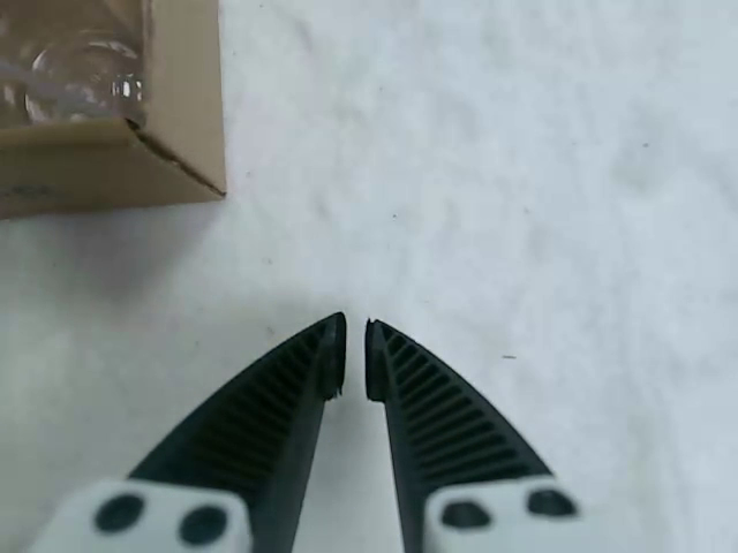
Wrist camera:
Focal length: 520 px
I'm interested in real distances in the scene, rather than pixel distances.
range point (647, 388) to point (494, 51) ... 0.116 meters
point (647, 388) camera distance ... 0.156 meters
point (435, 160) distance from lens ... 0.167 meters
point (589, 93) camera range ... 0.167 meters
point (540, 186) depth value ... 0.165 meters
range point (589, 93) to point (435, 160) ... 0.054 meters
